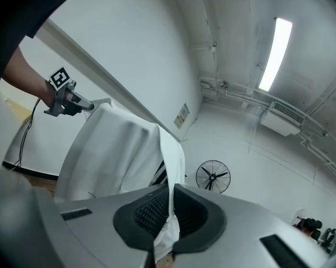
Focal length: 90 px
The camera is separated from the surface at [249, 119] by 2.1 metres.
The camera is separated from the surface at [232, 85] by 1.9 metres.
The camera is separated from the surface at [211, 78] by 1.9 metres.
The camera is separated from the surface at [219, 143] by 2.3 metres.
The camera is separated from the surface at [165, 94] by 1.5 metres.
The camera is separated from the surface at [230, 93] by 2.0 metres.
